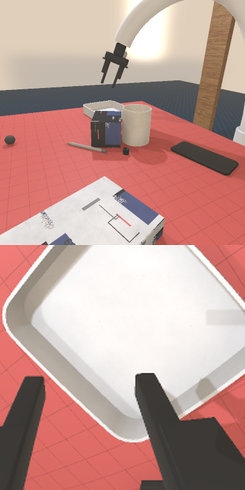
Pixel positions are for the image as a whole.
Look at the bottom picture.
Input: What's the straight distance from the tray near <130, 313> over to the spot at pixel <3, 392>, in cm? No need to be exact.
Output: 18 centimetres.
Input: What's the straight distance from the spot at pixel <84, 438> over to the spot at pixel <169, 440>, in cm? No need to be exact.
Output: 25 centimetres.
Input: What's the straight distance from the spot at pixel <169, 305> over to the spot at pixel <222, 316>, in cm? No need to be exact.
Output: 4 centimetres.
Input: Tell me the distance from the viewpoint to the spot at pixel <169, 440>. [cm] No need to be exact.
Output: 8 centimetres.
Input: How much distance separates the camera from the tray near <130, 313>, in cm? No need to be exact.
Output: 24 centimetres.
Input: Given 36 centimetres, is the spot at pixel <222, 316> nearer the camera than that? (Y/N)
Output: Y.
